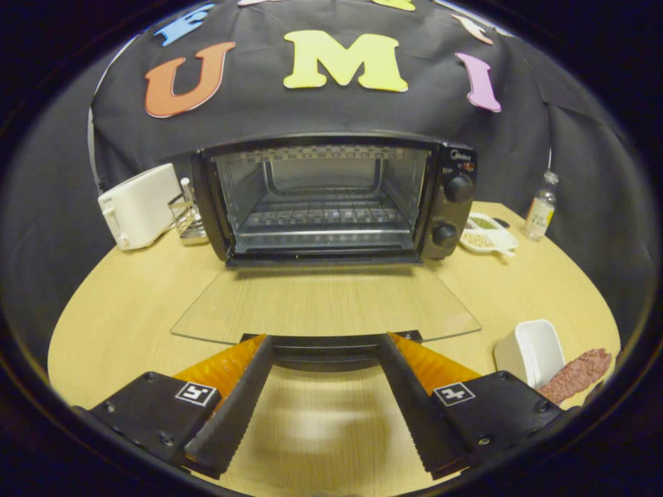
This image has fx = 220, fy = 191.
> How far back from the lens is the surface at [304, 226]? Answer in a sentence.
The surface at [304, 226] is at a depth of 321 millimetres.
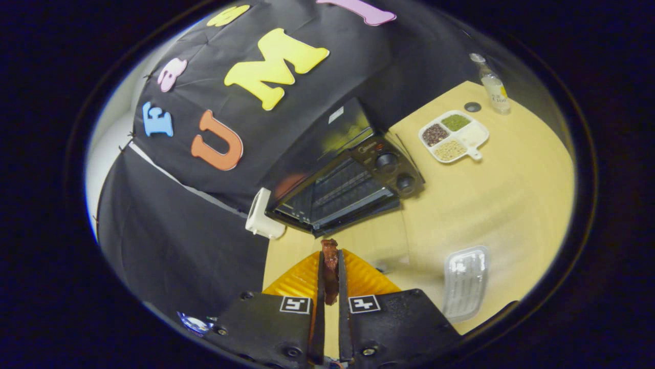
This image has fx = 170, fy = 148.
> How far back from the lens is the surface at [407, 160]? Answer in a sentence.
The surface at [407, 160] is at a depth of 246 millimetres.
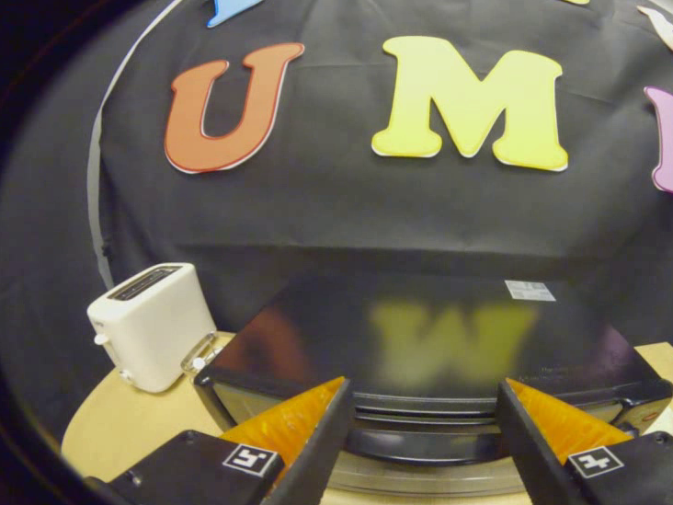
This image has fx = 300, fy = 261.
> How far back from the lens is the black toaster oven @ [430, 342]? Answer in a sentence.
The black toaster oven @ [430, 342] is at a depth of 192 millimetres.
